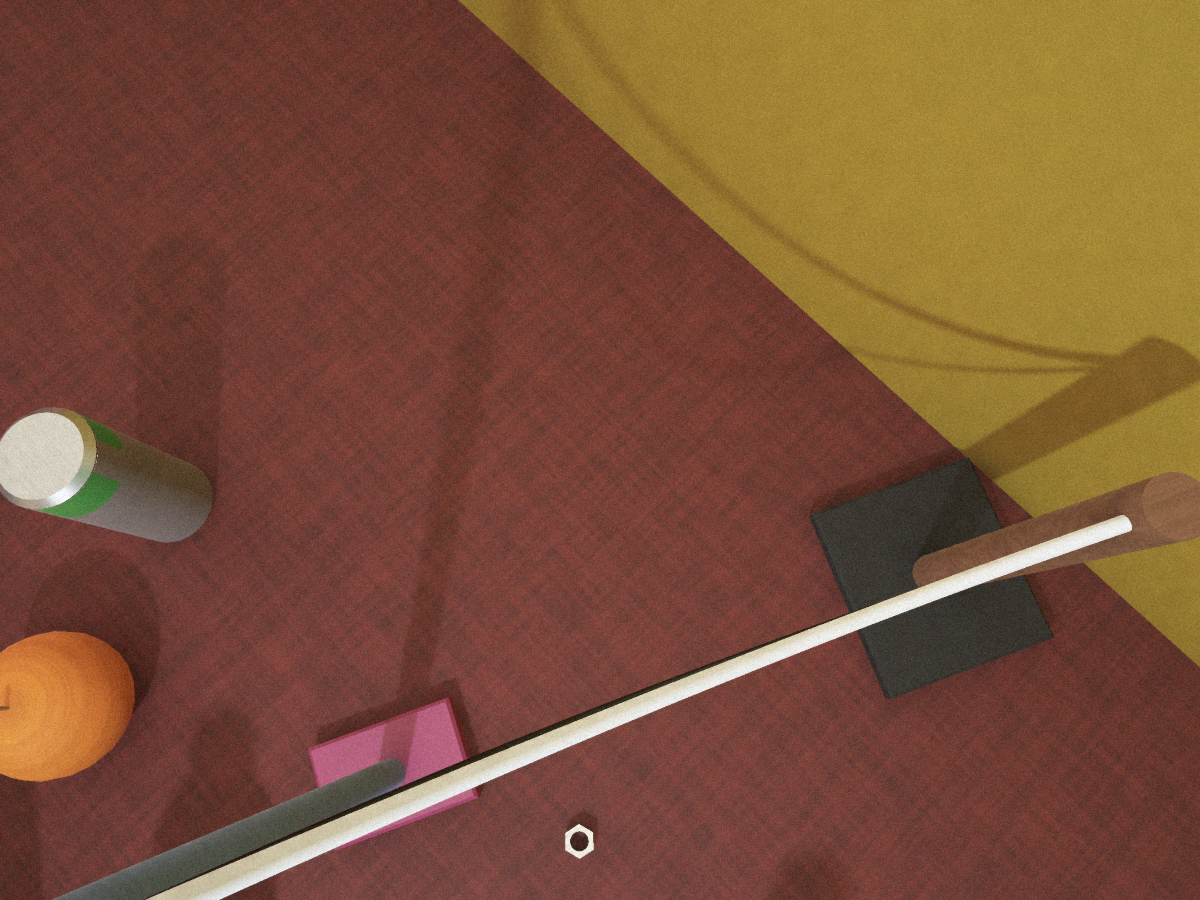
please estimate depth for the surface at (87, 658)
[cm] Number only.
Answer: 48.2
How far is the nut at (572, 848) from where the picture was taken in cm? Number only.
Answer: 49.4
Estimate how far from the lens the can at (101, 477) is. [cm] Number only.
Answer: 43.8
